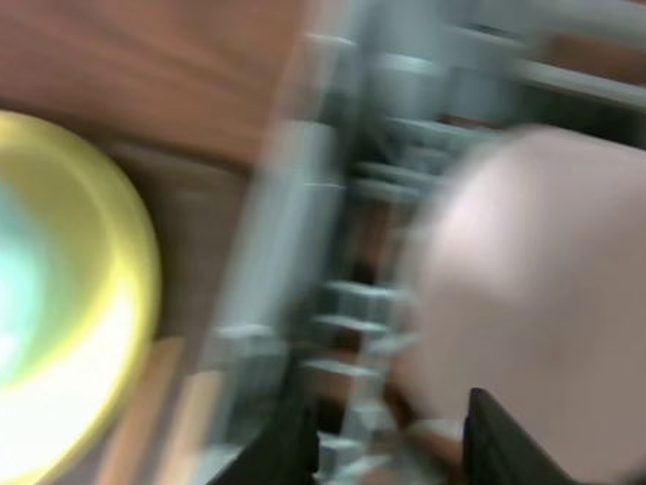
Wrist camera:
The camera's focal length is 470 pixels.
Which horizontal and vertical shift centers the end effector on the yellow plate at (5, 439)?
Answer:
0.163 m to the left; 0.083 m down
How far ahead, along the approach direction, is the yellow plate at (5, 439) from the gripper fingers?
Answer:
~0.078 m
